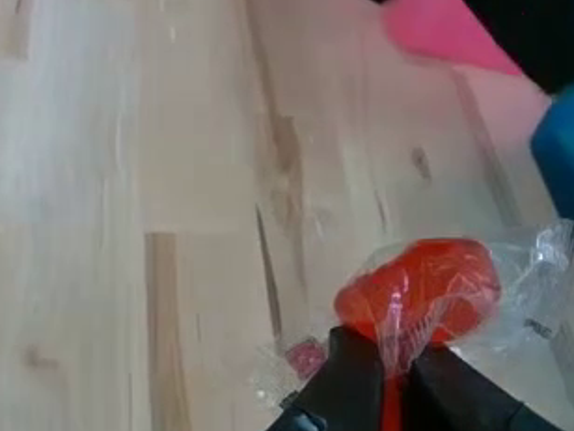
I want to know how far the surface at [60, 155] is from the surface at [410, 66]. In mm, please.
186 mm.
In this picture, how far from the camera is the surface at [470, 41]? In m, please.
0.330 m.
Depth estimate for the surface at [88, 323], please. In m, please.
0.203 m.
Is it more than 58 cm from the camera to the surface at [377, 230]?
No.
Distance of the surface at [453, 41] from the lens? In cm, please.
33.0 cm.
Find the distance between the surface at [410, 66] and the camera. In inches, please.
12.9 in.
